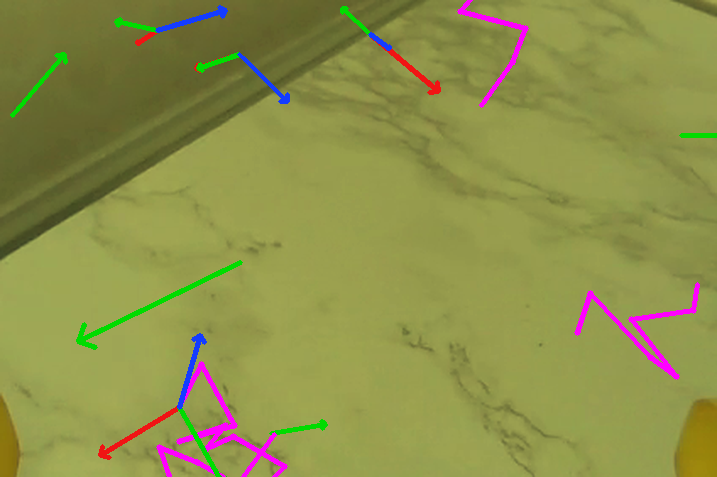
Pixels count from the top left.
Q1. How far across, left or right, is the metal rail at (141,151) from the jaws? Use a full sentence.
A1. For the fingers to line up with the metal rail at (141,151), the hand should shift 104 mm left.

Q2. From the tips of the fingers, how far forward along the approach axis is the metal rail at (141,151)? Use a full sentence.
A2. Ignoring sideways offset, the metal rail at (141,151) is ahead of the fingertips along the gripper's axis by 235 mm.

